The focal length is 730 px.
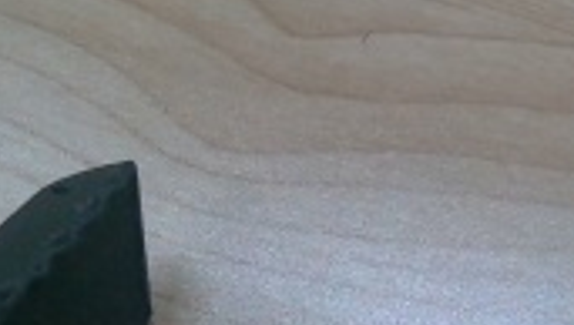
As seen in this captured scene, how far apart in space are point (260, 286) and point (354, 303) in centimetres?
1.4

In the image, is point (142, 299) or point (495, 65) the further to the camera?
point (495, 65)

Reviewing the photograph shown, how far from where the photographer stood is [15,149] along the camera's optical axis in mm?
126

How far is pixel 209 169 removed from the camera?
4.77 inches

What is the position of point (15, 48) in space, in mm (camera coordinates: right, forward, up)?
(-47, 135, 20)

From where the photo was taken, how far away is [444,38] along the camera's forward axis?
0.127 m

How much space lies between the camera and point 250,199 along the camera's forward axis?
0.387 ft

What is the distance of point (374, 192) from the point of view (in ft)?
0.382

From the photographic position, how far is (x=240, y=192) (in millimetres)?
119

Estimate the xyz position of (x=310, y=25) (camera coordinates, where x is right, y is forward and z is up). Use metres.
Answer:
(0.005, 0.131, 0.025)

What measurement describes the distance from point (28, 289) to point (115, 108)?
0.211 ft

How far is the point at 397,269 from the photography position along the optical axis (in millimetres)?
111

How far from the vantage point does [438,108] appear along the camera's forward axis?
0.122 metres

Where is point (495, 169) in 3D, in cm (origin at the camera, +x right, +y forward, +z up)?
(3.4, 11.6, -0.1)

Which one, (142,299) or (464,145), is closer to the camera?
(142,299)

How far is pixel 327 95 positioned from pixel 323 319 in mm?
39

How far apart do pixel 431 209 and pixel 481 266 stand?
0.039 feet

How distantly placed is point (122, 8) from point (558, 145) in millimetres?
81

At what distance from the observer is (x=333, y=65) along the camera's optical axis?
12.7cm

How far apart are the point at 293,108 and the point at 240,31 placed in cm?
1.9

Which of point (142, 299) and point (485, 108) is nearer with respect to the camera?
point (142, 299)
